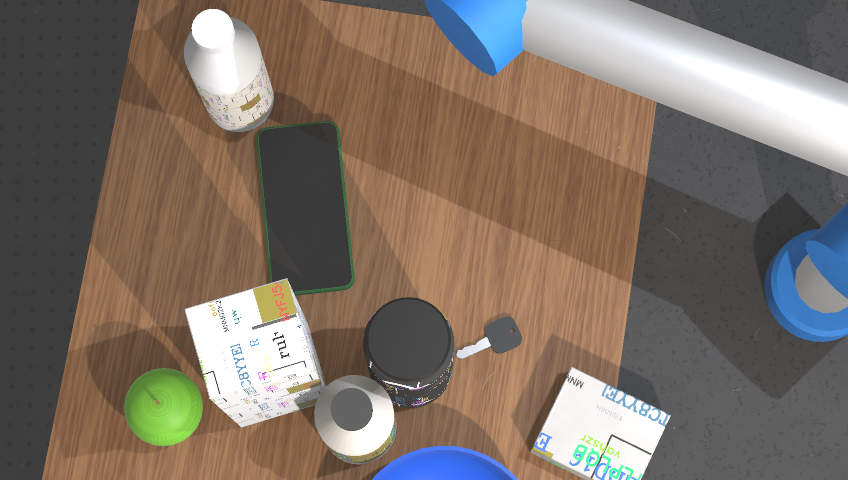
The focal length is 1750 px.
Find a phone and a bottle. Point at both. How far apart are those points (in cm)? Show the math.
Phone: at (305, 207), depth ≈ 141.7 cm
Bottle: at (355, 419), depth ≈ 125.4 cm
Offset across the image ≈ 16.2 cm
Depth offset = 141.7 − 125.4 = 16.3 cm
Distance = √(offset across the image² + depth offset²) = √(16.2² + 16.3²) = 23.0 cm
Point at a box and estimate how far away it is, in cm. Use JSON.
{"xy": [256, 353], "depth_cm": 119.7}
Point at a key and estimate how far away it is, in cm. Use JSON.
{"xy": [496, 338], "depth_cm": 139.9}
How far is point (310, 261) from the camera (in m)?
1.407
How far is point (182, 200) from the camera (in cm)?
142.7
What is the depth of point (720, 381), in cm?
139.5
